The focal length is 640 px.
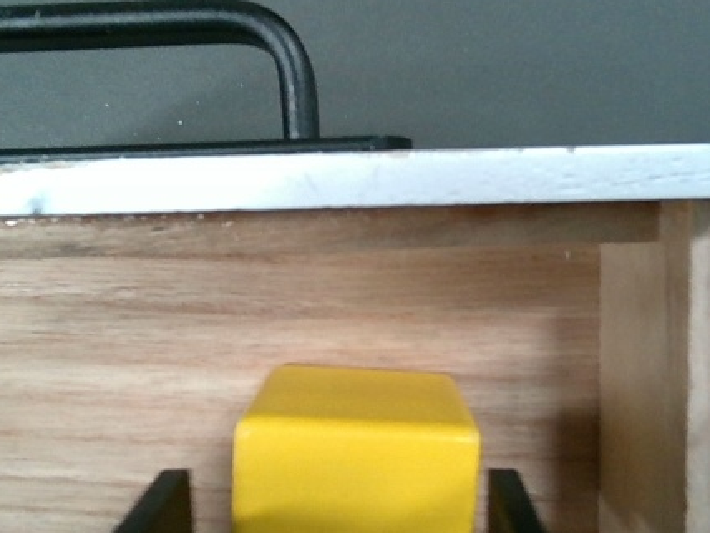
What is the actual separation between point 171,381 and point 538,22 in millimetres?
212

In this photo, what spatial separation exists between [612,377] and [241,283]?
0.10 meters

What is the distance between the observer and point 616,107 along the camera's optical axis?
10.97 inches

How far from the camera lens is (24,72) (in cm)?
27.7

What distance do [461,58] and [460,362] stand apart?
155 millimetres

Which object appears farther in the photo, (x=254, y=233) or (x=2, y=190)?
(x=254, y=233)

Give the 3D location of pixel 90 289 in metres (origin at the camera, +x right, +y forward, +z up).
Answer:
(-0.070, 0.170, -0.006)

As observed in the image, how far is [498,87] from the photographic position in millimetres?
278

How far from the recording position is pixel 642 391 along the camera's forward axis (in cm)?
14.6

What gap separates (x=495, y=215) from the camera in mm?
153

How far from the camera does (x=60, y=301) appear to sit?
0.17 meters

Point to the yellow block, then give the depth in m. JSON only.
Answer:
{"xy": [354, 507], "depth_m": 0.128}

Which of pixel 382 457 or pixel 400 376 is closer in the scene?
pixel 382 457

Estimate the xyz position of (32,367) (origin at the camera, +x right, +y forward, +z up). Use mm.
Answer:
(-87, 172, -27)

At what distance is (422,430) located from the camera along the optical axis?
0.13 meters

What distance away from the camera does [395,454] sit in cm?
12.6

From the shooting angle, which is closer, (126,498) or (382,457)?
(382,457)

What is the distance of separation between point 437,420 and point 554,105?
192 mm
